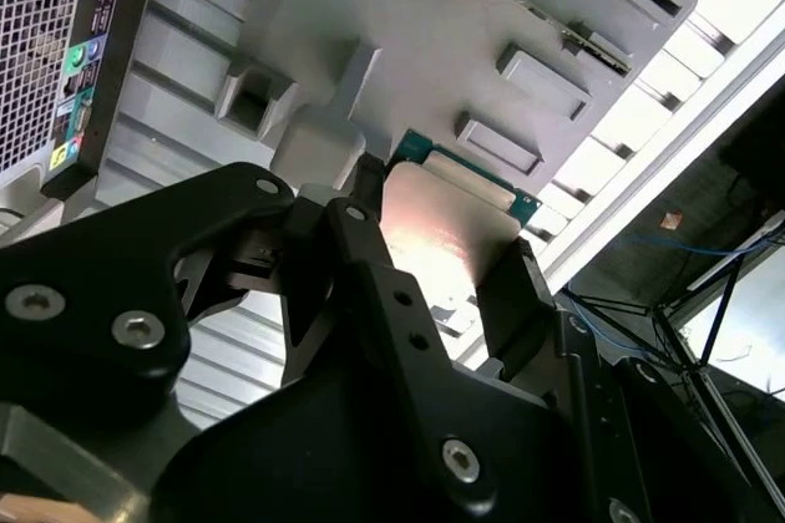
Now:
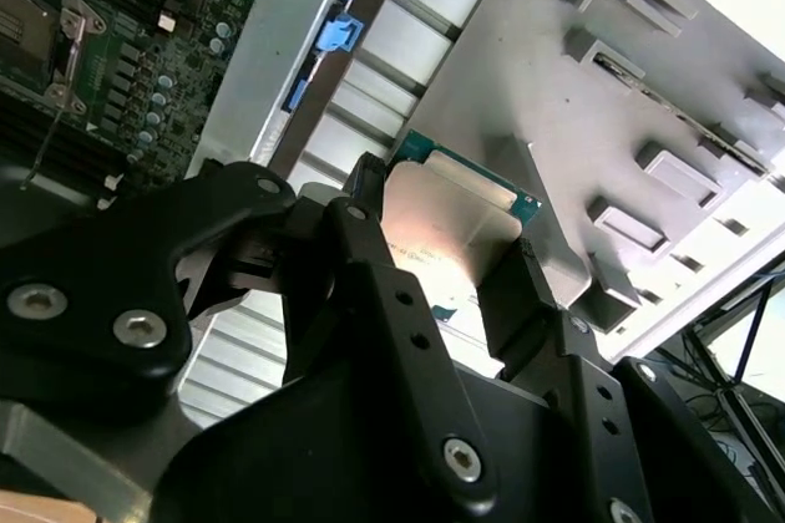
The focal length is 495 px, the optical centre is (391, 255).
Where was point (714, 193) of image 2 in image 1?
[584, 103]
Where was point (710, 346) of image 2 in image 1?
[681, 331]
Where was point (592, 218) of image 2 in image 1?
[457, 136]
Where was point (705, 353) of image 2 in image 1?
[675, 337]
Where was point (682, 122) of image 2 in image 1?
[540, 20]
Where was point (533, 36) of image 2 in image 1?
out of view
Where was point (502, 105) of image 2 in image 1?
[342, 2]
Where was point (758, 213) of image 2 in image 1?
[642, 133]
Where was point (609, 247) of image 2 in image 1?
hidden
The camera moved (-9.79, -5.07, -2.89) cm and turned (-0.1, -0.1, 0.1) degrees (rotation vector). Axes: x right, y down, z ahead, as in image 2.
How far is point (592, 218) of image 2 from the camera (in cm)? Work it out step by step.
Same point in image 1: (457, 136)
Lens distortion: small
Without the rotation = (457, 136) rotated by (0.1, 0.1, -0.1) degrees = (458, 135)
Shift in x = 458 - 592 = -134 px
Pixels from centre = 458 - 391 = 67 px
Depth = (focal length * move right - pixels from centre * move ahead) / shift = (495 * (-9.79) - 67 * (-2.89)) / (-134) = (-4846.05 - (-193.63)) / (-134) = -4652.42 / (-134) = 34.7 cm
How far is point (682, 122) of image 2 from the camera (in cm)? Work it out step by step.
Same point in image 1: (540, 20)
Lens distortion: small
Without the rotation = (540, 20) rotated by (0.1, 0.1, -0.1) degrees = (541, 19)
Shift in x = 541 - 682 = -141 px
Pixels from centre = 541 - 391 = 150 px
Depth = (focal length * move right - pixels from centre * move ahead) / shift = (495 * (-9.79) - 150 * (-2.89)) / (-141) = (-4846.05 - (-433.5)) / (-141) = -4412.55 / (-141) = 31.3 cm
